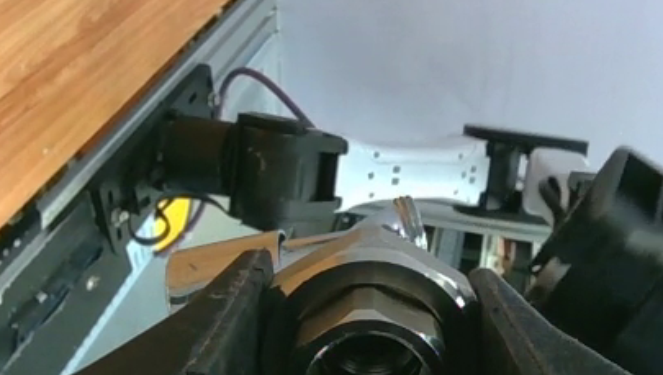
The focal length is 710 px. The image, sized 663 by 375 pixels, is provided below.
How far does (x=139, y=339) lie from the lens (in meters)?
0.10

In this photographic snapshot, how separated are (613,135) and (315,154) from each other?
44.4cm

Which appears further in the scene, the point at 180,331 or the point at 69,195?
the point at 69,195

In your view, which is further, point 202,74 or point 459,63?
point 459,63

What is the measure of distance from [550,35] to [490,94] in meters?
0.10

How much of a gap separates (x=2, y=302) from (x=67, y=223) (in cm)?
7.3

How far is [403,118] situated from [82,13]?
486 millimetres

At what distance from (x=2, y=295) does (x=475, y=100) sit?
574 millimetres

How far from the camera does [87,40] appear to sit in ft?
1.56

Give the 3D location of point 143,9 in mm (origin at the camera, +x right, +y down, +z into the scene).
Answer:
(-141, -135, 539)

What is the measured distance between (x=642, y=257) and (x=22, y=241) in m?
0.35

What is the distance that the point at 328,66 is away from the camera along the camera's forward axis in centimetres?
86.8

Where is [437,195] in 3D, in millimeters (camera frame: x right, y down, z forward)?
(97, 7, 633)

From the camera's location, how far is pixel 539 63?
78.9 centimetres

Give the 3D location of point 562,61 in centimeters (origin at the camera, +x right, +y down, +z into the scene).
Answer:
(26.2, -14.2, 78.1)

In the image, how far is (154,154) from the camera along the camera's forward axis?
0.57 m

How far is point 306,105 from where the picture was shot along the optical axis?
2.975ft

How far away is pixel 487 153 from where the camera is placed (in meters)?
0.68

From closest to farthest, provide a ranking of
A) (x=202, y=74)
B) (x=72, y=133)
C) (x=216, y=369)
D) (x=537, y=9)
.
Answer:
1. (x=216, y=369)
2. (x=72, y=133)
3. (x=202, y=74)
4. (x=537, y=9)

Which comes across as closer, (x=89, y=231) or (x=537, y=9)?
(x=89, y=231)

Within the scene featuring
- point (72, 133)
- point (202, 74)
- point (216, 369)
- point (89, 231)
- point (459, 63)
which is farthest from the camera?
point (459, 63)

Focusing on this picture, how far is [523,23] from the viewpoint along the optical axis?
2.519ft

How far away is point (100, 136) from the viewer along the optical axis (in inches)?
20.40
